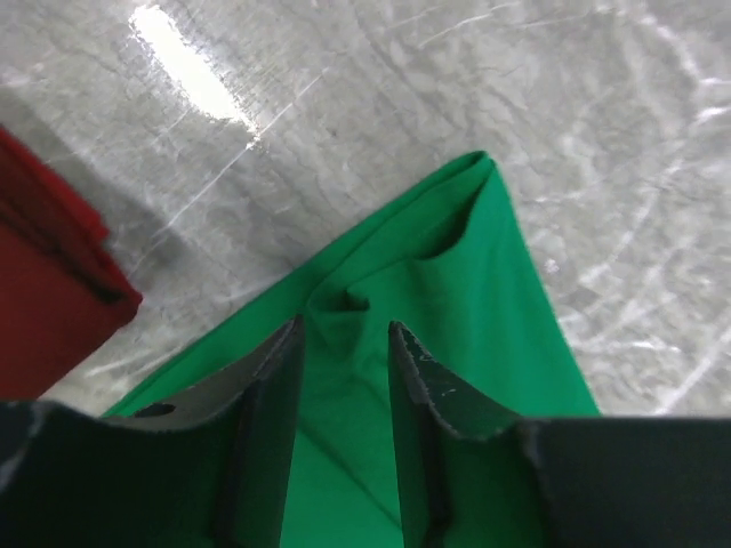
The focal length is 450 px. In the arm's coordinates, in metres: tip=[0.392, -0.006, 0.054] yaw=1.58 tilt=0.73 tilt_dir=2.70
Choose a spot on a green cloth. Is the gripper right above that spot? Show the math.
Green cloth: pixel (438, 263)
Where the gripper would land: (316, 299)
Error right in the picture ≈ 0.051 m
Error up in the picture ≈ 0.014 m
Picture right, in the arm's axes = (cos(yaw), sin(yaw)) = (cos(1.58), sin(1.58)) = (-0.009, 1.000)
Picture up, in the arm's axes = (-sin(yaw), cos(yaw)) = (-1.000, -0.009)
Move = error right × picture right + error up × picture up = 0.051 × (-0.009, 1.000) + 0.014 × (-1.000, -0.009) = (-0.014, 0.051) m
Goal = tip + move = (0.392, -0.006) + (-0.014, 0.051) = (0.378, 0.045) m
Length of the move = √((-0.014)² + 0.051²) = 0.053 m
Lined up (within 0.02 m)? 0.053 ≥ 0.02, so no
